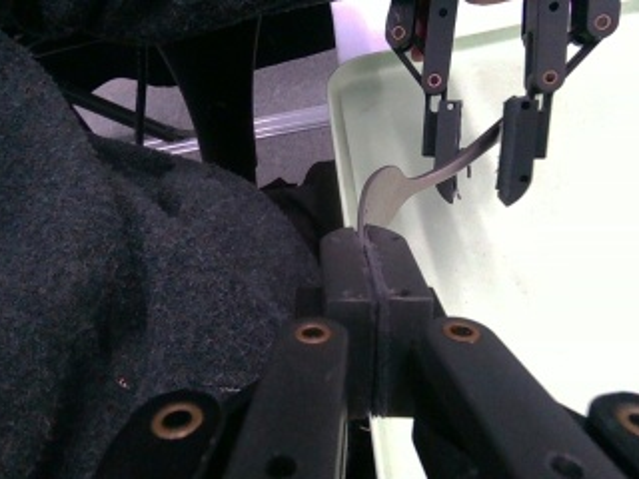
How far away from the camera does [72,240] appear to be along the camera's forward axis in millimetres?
191

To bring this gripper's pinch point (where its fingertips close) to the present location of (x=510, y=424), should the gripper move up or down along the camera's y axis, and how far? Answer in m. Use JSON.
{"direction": "down", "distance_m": 0.016}

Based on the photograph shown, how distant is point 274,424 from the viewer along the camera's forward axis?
0.176 feet

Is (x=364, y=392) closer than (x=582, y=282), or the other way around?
(x=364, y=392)

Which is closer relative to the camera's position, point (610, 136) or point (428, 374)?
point (428, 374)

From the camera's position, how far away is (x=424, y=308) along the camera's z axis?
7.9 centimetres

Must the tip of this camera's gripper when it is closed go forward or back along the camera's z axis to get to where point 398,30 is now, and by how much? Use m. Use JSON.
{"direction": "forward", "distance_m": 0.075}

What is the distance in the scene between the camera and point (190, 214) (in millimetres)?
279

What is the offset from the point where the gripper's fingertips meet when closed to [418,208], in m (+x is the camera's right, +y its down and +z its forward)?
(0.050, -0.025, 0.146)

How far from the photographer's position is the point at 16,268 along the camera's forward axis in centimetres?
17.5

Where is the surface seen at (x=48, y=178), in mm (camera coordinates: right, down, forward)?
(-127, -29, 203)

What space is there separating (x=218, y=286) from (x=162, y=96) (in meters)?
1.522

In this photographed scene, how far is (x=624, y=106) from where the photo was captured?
274 millimetres

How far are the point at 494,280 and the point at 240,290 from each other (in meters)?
0.130

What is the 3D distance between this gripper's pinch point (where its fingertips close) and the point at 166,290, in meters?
0.126

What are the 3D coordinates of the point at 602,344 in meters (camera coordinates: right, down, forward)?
(0.128, 0.047, 0.194)

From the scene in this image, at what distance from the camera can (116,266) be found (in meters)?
0.200

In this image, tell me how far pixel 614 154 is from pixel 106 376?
0.968 feet

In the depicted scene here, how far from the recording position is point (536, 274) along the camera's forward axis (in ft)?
0.722

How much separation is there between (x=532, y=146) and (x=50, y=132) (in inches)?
8.86

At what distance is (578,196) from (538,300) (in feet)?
0.238

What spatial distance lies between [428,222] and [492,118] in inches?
3.83

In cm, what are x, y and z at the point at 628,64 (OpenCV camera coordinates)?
(21.2, -12.0, 29.5)

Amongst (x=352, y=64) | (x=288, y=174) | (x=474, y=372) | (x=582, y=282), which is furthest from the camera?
(x=288, y=174)

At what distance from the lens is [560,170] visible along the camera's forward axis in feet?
0.837

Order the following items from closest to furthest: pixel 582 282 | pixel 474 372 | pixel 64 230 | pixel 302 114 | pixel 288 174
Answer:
pixel 474 372 → pixel 64 230 → pixel 582 282 → pixel 288 174 → pixel 302 114
